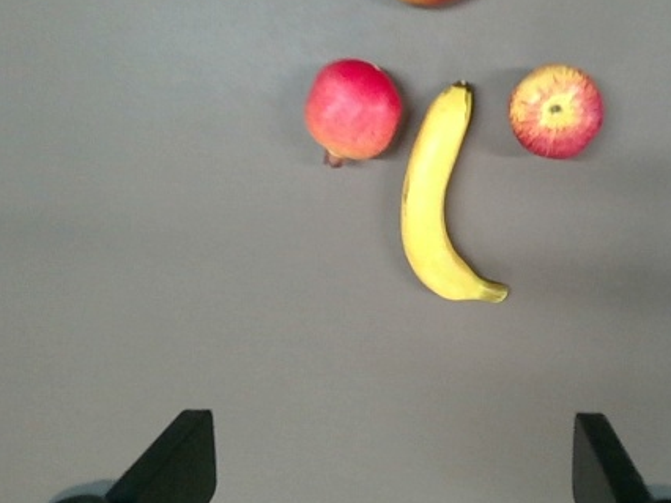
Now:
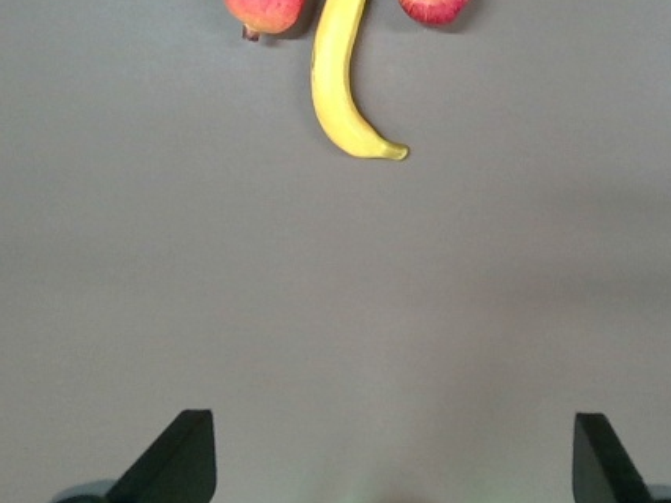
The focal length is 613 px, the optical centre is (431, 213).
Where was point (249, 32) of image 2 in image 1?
[332, 158]
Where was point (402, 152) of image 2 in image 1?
[501, 294]
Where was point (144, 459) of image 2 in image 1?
on the gripper
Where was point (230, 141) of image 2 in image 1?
[300, 272]
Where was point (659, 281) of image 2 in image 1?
out of view
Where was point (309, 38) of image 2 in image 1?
[400, 161]
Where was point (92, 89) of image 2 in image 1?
[144, 207]
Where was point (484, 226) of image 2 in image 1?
[594, 381]
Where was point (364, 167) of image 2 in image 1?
[455, 310]
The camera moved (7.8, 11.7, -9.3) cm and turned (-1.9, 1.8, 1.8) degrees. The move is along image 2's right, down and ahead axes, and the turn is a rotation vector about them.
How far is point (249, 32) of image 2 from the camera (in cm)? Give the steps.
Same point in image 1: (332, 158)
Lens distortion: small
Corrected for the turn = (332, 158) rotated by (1.9, -1.8, -1.8) degrees = (310, 141)
Parallax in y = 141 − 32 = 109 px
Pixels from centre = 141 − 213 = -72 px
Depth = (focal length × move down − pixels from centre × move ahead) ÷ parallax = (613 × 11.7 − (-72) × (-9.3)) ÷ 109 = (7172.1 − 669.6) ÷ 109 = 6502.5 ÷ 109 = 59.7 cm
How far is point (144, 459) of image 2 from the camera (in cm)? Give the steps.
Same point in image 1: it moves with the camera, so can't triangulate
Depth by eye ≈ 12.4 cm
